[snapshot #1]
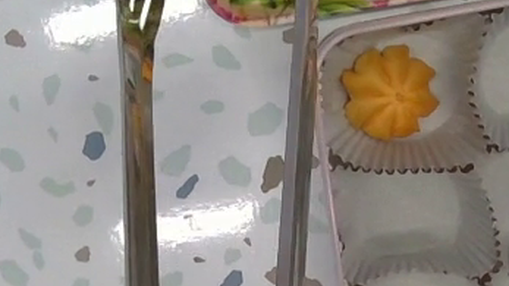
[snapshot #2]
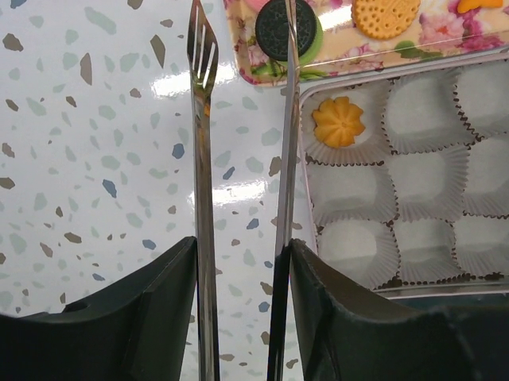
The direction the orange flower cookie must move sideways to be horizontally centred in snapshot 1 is left.
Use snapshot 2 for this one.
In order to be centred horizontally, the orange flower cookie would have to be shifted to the left.
